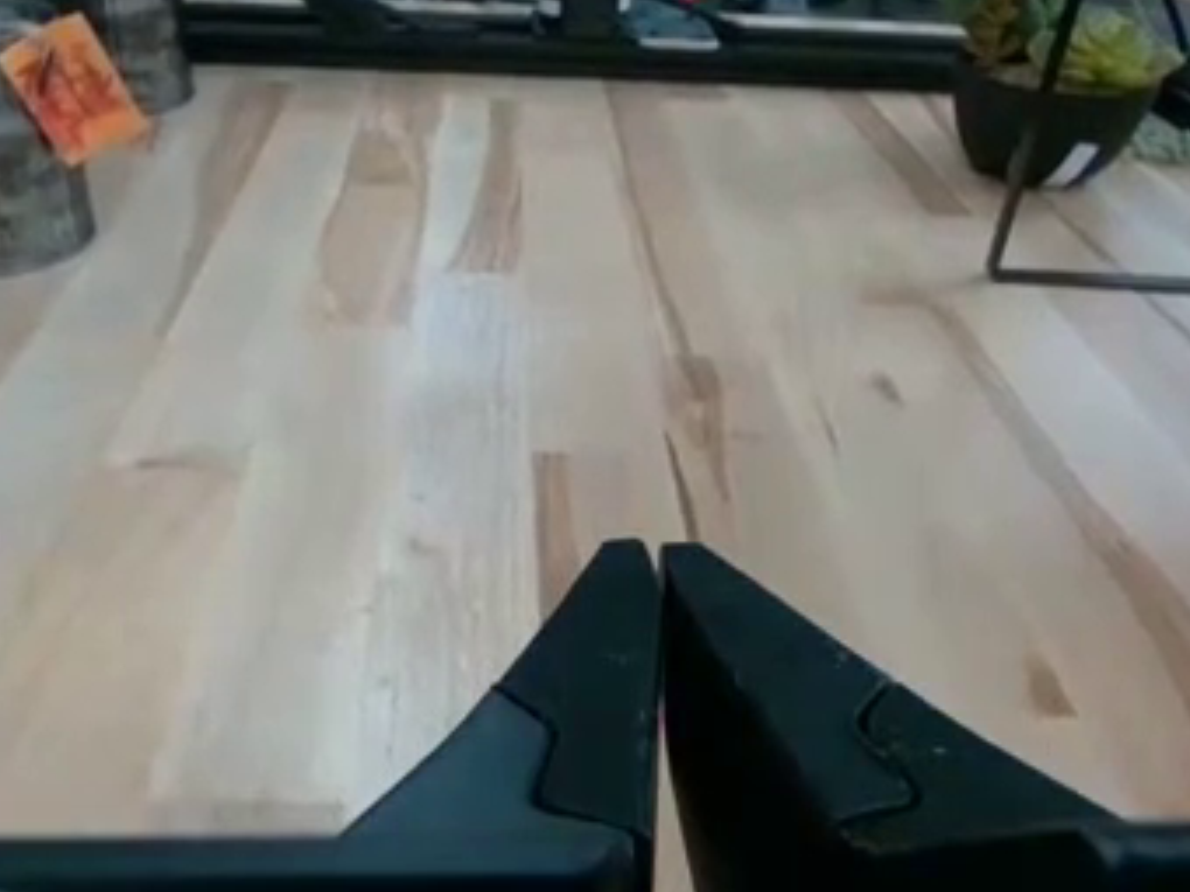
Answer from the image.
I'm curious how wide the orange paper tag at pixel (x=64, y=78) is. Use cm. No need to be exact. 4 cm.
